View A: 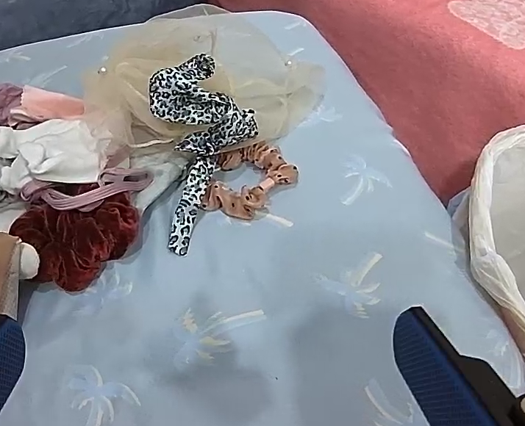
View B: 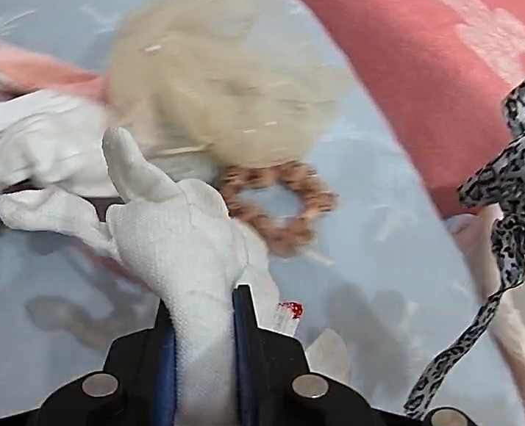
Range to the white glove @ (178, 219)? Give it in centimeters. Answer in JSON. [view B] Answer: {"value_cm": 11.9}
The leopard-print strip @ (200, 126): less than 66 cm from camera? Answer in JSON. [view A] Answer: {"value": true}
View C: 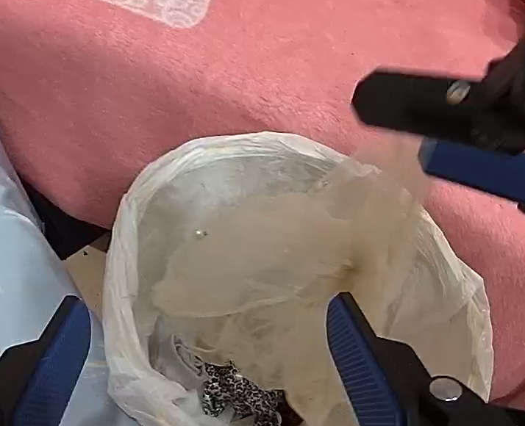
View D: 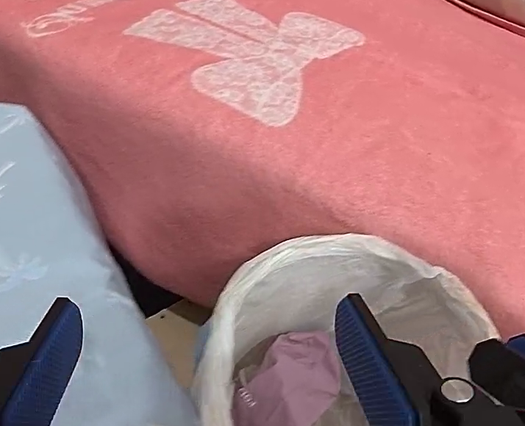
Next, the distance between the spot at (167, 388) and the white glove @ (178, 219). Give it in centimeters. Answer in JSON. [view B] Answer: {"value_cm": 4.9}
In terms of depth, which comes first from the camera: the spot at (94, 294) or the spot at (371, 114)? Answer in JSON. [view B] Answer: {"value": "spot at (94, 294)"}
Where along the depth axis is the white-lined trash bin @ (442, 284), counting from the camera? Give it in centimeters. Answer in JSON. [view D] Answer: {"value_cm": 34.7}
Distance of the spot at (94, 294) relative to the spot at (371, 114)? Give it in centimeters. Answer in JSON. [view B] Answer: {"value_cm": 27.0}
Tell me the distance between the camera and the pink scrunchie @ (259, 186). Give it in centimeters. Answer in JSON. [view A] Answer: {"value_cm": 31.3}
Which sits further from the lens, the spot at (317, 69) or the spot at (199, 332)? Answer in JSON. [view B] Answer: {"value": "spot at (317, 69)"}
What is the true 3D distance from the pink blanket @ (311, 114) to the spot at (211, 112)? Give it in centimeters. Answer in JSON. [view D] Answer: {"value_cm": 9.5}
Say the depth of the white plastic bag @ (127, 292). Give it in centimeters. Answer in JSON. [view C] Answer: {"value_cm": 22.4}
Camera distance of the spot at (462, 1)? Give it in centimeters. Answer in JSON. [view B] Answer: {"value_cm": 52.7}
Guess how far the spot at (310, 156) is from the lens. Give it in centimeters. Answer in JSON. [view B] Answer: {"value_cm": 31.7}
